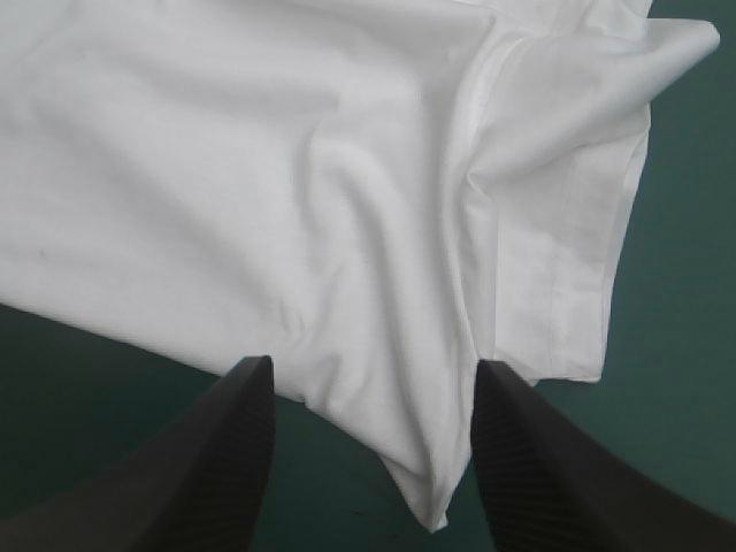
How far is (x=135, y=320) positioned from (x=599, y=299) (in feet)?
0.761

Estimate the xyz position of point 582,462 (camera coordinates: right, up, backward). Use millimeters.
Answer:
(30, -30, -81)

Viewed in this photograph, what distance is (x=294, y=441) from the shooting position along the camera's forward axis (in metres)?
0.283

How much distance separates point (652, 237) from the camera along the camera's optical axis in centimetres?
27.3

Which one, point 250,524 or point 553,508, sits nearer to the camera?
point 553,508

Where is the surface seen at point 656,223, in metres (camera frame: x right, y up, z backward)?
(0.138, 0.012, -0.273)

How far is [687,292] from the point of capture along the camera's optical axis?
10.52 inches

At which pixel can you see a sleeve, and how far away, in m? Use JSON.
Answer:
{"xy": [575, 230], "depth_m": 0.275}

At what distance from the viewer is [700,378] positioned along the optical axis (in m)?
0.261

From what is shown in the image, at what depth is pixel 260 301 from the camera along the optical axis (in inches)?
11.32

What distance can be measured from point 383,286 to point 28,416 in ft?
0.659

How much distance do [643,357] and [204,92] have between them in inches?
10.23

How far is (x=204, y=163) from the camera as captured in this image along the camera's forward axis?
305 mm

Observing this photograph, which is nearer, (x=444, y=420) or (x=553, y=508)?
(x=553, y=508)

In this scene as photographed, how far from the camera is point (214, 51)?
31.4 cm

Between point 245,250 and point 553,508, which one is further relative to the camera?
point 245,250

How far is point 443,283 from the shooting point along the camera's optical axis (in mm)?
274

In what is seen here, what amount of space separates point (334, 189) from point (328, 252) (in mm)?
33
